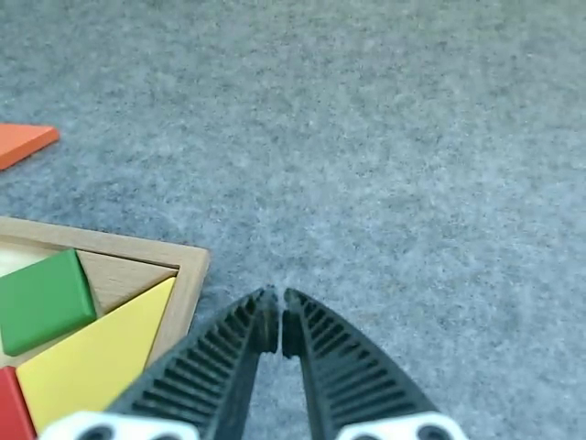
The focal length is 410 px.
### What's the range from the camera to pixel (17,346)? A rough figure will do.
~16cm

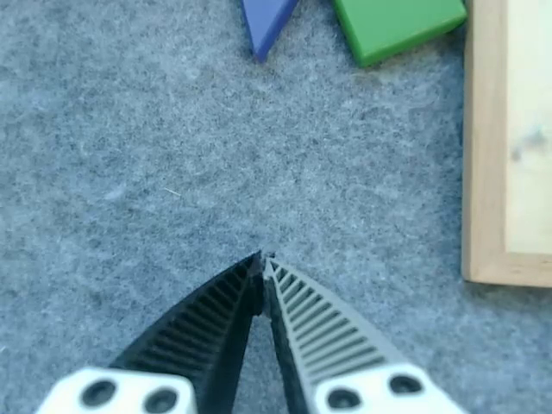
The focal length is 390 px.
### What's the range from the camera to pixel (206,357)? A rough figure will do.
~9cm

